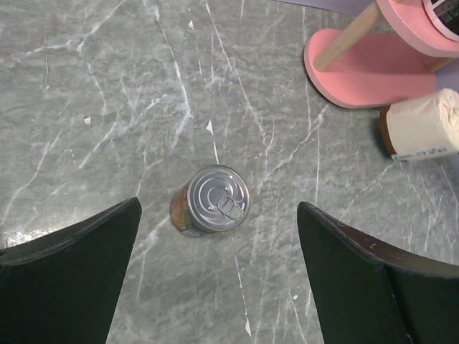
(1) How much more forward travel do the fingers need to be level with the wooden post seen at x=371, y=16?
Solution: 37.0cm
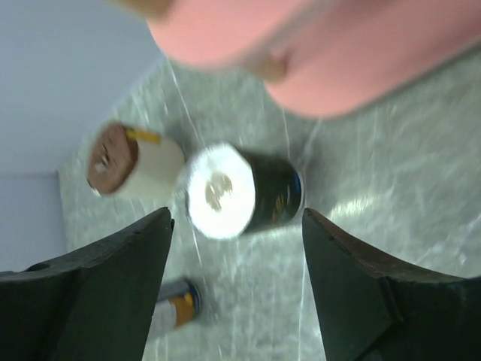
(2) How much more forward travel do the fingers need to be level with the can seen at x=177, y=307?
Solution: 4.7cm
